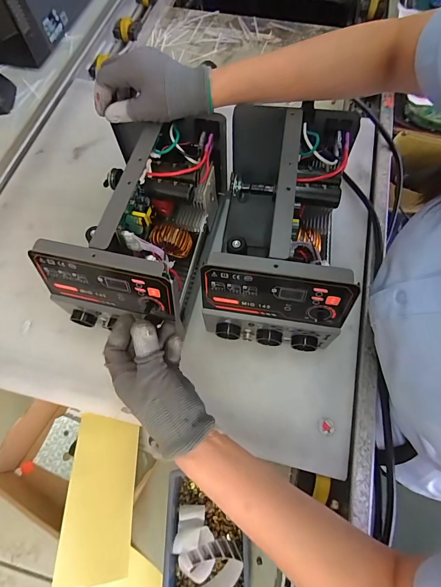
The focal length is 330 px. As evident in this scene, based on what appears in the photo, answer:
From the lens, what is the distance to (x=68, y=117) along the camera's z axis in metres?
0.61

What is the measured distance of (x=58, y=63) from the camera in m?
0.68

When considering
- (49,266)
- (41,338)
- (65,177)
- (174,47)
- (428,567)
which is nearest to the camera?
(428,567)

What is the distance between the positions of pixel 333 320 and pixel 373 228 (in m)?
0.22

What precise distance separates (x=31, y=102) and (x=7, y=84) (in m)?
0.05

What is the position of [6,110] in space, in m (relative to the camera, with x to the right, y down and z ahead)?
(-0.408, -0.350, 0.630)

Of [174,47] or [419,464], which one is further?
[174,47]

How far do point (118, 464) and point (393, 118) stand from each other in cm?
70.4

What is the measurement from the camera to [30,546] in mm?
419

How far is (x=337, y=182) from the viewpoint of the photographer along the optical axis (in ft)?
1.25

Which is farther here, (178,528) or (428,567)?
(178,528)

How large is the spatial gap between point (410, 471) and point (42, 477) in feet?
1.60

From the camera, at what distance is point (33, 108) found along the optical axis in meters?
0.64

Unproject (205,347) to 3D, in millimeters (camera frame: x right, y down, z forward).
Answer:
(-21, 74, 454)

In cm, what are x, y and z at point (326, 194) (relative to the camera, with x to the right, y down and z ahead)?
(12.0, -11.2, 37.2)

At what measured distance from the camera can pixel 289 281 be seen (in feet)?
1.04

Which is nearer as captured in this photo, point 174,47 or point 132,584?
point 132,584

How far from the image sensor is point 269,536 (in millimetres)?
277

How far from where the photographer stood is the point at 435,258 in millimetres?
266

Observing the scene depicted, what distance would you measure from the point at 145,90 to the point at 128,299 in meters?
0.23

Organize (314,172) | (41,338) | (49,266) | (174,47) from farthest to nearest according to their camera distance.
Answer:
1. (174,47)
2. (41,338)
3. (314,172)
4. (49,266)

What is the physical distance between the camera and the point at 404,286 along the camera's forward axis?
0.946ft

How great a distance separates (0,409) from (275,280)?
1.482ft
